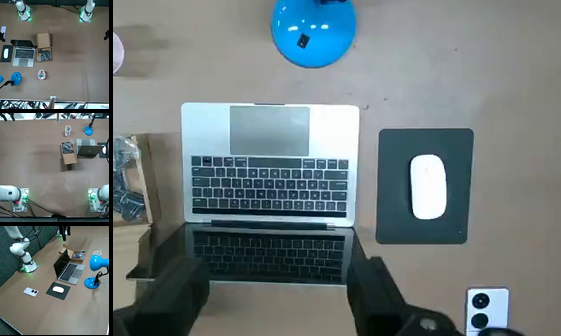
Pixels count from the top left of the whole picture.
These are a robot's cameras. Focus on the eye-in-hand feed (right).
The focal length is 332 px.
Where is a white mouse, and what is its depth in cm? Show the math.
Position in the image: (428, 187)
Edges: (427, 154), (431, 220)
Size in the image = √((431 - 427)² + (220 - 154)²) = 66 px
Real size ≈ 11.3 cm
Depth = focal length × real size / size in the image = 332 × 11.3 / 66 = 56.8 cm
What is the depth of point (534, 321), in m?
0.609
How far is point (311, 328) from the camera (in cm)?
62.1
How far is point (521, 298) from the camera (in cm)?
60.3
